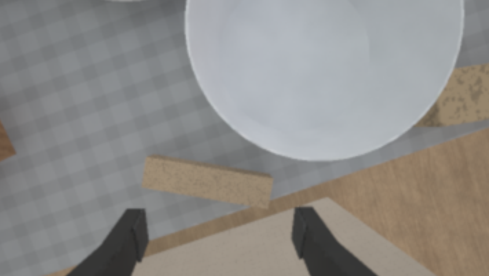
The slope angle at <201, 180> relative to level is 0°.
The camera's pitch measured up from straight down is 4°.
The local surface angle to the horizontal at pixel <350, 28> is 0°.
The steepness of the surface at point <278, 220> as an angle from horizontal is 89°.
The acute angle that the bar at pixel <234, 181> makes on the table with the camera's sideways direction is 10°.
